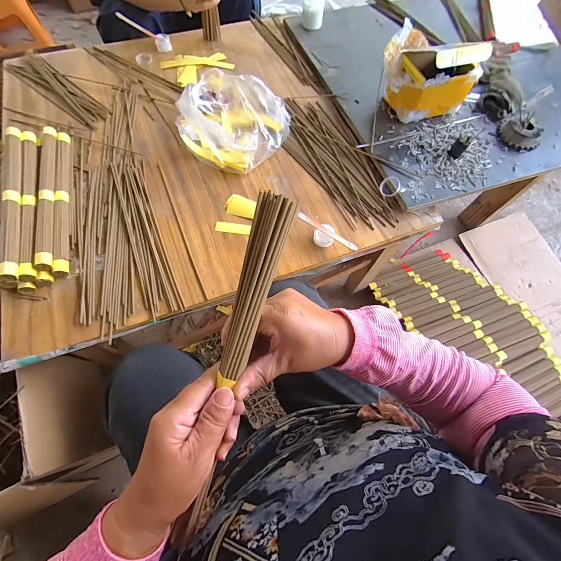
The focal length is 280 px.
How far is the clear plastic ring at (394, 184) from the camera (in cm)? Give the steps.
Edges: (379, 187), (401, 187)
Actual size ≈ 4.4 cm
Apparent size = 401 - 379 = 22 px
Depth = focal length · actual size / apparent size = 280 · 4.4 / 22 = 56.0 cm
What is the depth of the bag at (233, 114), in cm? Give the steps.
Edges: (176, 121), (290, 121)
Actual size ≈ 23.5 cm
Apparent size = 290 - 176 = 114 px
Depth = focal length · actual size / apparent size = 280 · 23.5 / 114 = 57.7 cm
